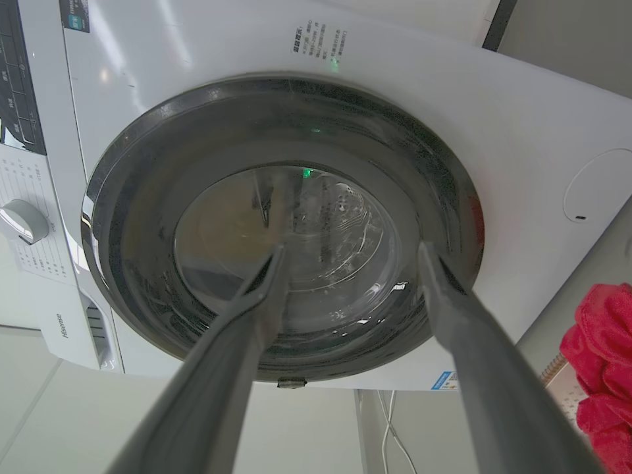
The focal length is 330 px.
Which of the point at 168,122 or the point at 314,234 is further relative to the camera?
the point at 314,234

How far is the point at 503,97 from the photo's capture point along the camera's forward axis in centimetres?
33.9

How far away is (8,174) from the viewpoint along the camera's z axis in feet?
1.312

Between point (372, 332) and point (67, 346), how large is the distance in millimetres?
506

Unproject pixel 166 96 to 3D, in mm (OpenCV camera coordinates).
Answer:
(-147, -140, 335)

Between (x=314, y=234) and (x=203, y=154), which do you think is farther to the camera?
(x=314, y=234)

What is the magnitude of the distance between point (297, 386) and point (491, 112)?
20.11 inches

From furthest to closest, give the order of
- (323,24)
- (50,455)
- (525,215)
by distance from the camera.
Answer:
(50,455) → (525,215) → (323,24)

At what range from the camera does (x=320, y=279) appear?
544 millimetres

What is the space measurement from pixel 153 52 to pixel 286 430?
1359mm

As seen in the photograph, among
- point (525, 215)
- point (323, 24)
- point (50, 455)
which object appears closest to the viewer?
point (323, 24)

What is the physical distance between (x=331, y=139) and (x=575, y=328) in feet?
1.173

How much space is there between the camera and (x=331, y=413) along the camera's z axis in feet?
4.510

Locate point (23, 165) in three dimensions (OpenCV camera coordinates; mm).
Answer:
(-331, -81, 391)

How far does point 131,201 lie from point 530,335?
0.703 metres

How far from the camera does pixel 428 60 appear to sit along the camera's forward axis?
314 mm

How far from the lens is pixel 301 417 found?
1344mm

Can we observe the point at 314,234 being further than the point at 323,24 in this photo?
Yes

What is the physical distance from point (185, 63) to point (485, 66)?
0.299 meters

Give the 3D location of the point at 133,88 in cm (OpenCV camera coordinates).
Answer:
(-17.9, -14.6, 33.3)

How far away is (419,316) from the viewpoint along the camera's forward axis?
0.480 metres

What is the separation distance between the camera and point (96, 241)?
0.388 meters

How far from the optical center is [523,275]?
0.502 m
